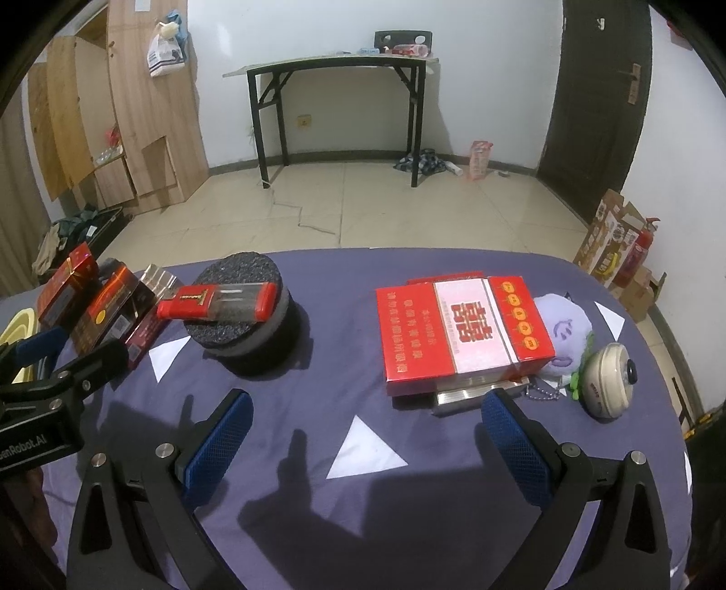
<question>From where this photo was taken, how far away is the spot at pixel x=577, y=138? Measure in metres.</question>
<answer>Somewhere near 1.425 m.</answer>
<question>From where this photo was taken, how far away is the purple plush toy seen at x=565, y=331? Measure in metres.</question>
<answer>Somewhere near 0.151 m.</answer>
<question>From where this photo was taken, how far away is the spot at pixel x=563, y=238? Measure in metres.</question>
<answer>Somewhere near 1.538 m.</answer>
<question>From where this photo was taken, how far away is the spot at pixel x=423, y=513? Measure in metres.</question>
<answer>Somewhere near 0.117 m.</answer>
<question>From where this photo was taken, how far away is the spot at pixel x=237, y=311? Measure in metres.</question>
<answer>Somewhere near 0.141 m.</answer>
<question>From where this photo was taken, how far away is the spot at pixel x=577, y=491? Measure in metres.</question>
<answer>Somewhere near 0.044 m.</answer>
